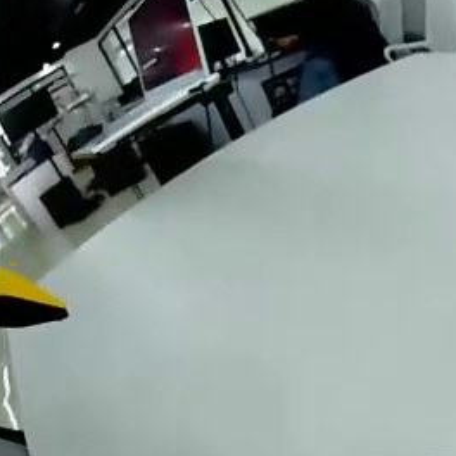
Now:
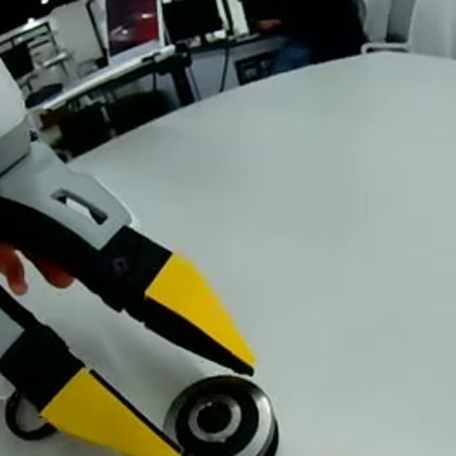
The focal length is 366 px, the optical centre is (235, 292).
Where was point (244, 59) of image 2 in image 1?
[269, 79]
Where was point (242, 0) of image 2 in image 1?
[253, 20]
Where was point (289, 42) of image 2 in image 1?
[310, 55]
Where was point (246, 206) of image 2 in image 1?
[366, 247]
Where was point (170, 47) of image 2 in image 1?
[214, 75]
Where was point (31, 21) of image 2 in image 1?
[47, 67]
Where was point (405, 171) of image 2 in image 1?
out of view
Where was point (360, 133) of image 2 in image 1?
[444, 151]
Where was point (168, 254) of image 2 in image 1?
moved
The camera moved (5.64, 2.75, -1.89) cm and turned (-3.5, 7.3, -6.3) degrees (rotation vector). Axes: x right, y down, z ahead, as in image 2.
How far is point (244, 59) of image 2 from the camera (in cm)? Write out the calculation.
In image 1: (269, 79)
Lens distortion: too large to triangulate
Depth ≈ 178.4 cm
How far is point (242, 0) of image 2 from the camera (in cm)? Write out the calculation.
In image 1: (253, 20)
Lens distortion: too large to triangulate
Depth ≈ 271.1 cm
